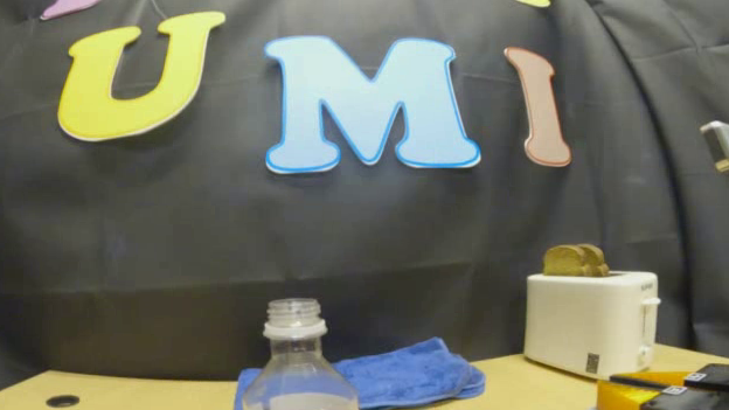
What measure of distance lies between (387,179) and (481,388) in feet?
1.369

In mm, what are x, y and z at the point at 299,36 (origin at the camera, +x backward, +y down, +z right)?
(-684, -394, -119)

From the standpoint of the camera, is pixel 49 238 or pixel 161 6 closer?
pixel 49 238

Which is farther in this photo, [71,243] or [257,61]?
[257,61]

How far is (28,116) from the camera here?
1.706 ft

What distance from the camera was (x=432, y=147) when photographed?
2.201 ft

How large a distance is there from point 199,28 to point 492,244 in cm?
76.6

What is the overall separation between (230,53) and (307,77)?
0.555 ft

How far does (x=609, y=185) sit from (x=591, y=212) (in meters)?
0.104

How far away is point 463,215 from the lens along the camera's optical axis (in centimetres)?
66.7

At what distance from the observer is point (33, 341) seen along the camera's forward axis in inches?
18.08

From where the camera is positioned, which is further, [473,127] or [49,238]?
[473,127]

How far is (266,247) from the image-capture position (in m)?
0.586

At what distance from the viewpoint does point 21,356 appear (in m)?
0.445

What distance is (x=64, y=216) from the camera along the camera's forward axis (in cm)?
51.0

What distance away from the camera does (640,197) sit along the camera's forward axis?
78.3 cm

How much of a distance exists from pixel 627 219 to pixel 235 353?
934 mm

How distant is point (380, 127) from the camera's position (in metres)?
0.659

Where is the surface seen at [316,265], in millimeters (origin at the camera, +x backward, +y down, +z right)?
(-594, 112, -78)

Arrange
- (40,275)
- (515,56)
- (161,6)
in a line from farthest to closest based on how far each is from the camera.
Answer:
(515,56)
(161,6)
(40,275)

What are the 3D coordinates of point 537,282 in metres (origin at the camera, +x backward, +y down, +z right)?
(-0.596, 0.142, 0.310)

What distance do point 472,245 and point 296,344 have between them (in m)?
0.539

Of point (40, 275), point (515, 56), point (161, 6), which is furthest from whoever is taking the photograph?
point (515, 56)
